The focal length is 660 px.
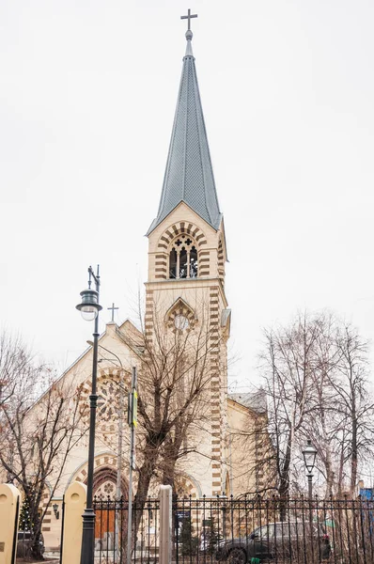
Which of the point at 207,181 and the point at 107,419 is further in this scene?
the point at 207,181

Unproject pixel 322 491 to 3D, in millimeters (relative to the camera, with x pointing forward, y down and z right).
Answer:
(34844, 11067, 7187)

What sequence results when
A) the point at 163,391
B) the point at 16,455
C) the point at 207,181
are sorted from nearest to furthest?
the point at 163,391
the point at 16,455
the point at 207,181

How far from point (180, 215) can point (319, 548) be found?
2516 centimetres

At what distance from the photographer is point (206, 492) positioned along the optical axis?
1283 inches

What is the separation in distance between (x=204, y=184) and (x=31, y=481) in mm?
20095

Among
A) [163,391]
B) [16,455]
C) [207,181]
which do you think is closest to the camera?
[163,391]

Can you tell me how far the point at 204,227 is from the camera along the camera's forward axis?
38.3 metres

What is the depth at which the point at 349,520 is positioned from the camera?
722 inches

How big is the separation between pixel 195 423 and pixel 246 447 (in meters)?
15.2

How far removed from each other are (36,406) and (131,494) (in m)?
20.1

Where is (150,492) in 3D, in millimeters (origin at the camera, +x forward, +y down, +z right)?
(29812, 9511, -1638)

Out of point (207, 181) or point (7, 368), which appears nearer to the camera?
point (7, 368)

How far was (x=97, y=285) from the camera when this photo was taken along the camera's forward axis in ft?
55.5

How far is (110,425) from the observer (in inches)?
1340

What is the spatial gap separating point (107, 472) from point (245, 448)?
942 centimetres

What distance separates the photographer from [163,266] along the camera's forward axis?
124 ft

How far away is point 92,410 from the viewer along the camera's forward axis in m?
15.3

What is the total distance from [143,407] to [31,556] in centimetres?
922

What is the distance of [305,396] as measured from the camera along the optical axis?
115 feet

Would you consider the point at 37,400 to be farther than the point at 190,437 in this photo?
Yes

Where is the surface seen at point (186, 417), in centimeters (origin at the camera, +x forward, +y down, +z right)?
(2364, 488, -2)

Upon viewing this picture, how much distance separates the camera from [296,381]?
36.4 m
